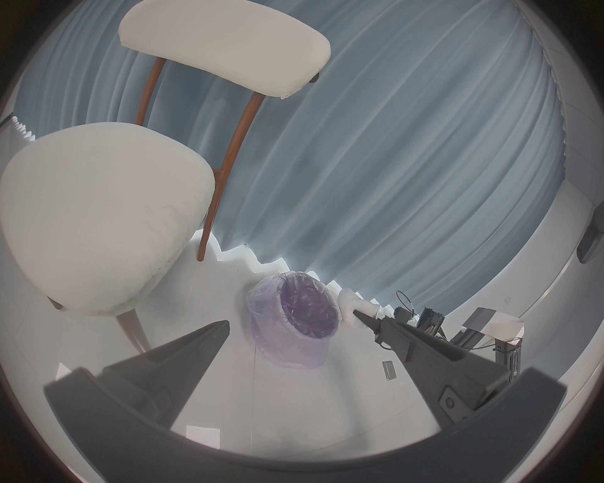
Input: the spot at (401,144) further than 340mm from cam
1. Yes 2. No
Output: 1. Yes
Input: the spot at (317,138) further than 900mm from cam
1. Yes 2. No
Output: 2. No
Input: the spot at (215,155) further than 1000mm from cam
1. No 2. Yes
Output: 1. No
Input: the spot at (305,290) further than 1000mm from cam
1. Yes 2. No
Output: 2. No
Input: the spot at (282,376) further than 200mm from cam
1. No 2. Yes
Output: 2. Yes
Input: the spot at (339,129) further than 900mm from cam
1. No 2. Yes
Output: 1. No
